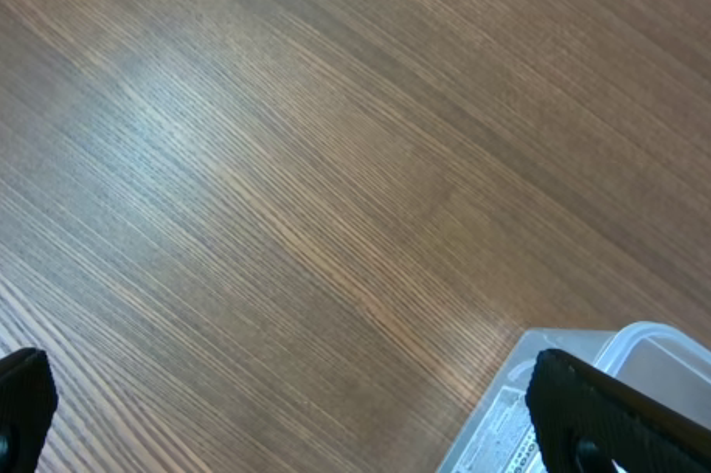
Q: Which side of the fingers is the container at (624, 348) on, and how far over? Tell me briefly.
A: Maybe 0.140 m right.
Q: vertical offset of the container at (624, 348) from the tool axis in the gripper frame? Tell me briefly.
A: You'd move 0.079 m down.
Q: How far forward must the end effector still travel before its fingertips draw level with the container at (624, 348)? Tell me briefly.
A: 0.091 m along the approach axis.
